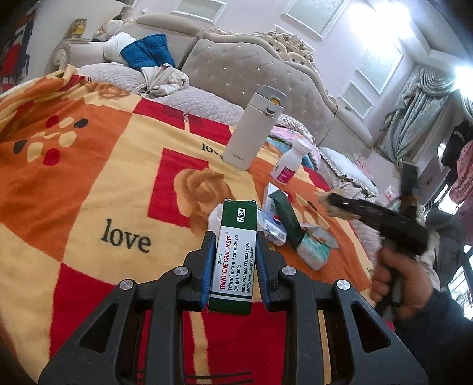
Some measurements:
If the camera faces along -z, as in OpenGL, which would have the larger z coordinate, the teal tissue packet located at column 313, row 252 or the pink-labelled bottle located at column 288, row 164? the teal tissue packet
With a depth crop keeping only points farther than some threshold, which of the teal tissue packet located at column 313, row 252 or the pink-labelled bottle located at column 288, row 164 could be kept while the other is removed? the pink-labelled bottle
